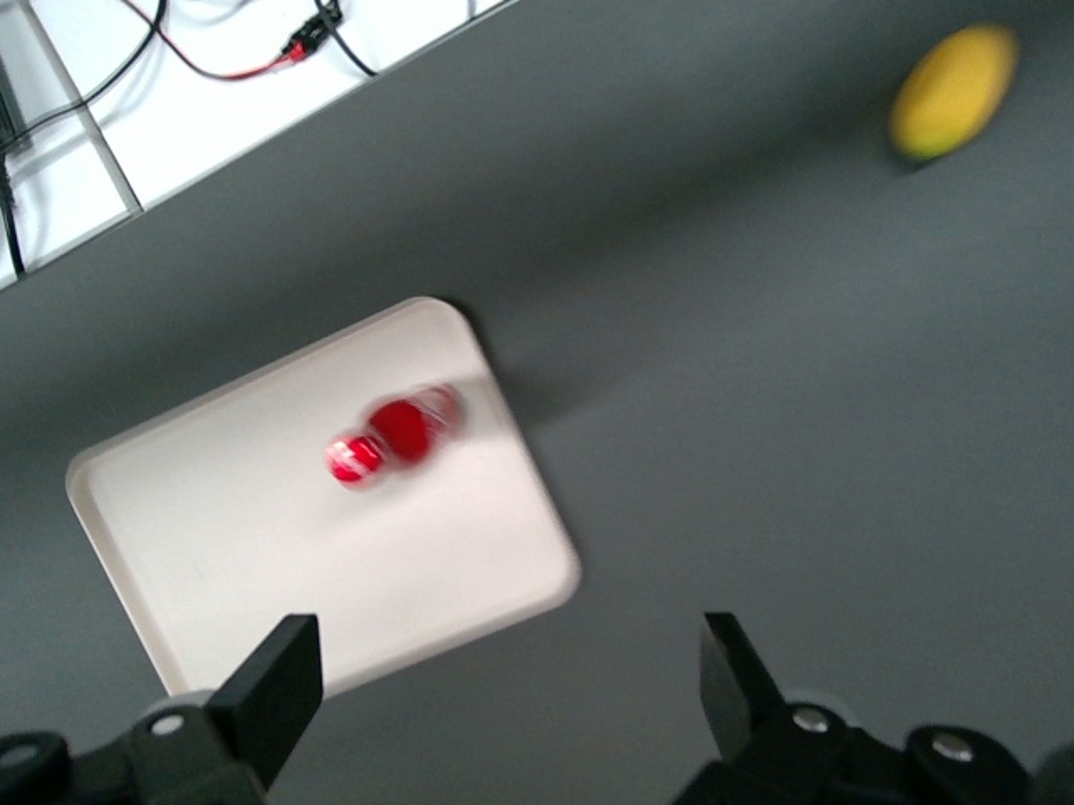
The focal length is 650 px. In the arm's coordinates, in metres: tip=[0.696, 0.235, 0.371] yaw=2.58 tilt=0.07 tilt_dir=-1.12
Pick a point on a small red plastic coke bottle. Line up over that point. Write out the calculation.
Small red plastic coke bottle: pixel (405, 428)
Going straight down, the gripper lands at: (561, 428)
Error right in the image ≈ -0.092 m
Error up in the image ≈ 0.017 m
Image right, in the arm's axes = (cos(yaw), sin(yaw)) = (cos(2.58), sin(2.58)) = (-0.846, 0.533)
Image up, in the arm's axes = (-sin(yaw), cos(yaw)) = (-0.533, -0.846)
Move = error right * image right + error up * image up = -0.092 * (-0.846, 0.533) + 0.017 * (-0.533, -0.846) = (0.069, -0.063) m
New position = tip + move = (0.696, 0.235) + (0.069, -0.063) = (0.765, 0.172) m
Length of the move = sqrt(0.069^2 + (-0.063)^2) = 0.093 m
Lined up before the move (within 0.02 m)? 0.093 >= 0.02, so no
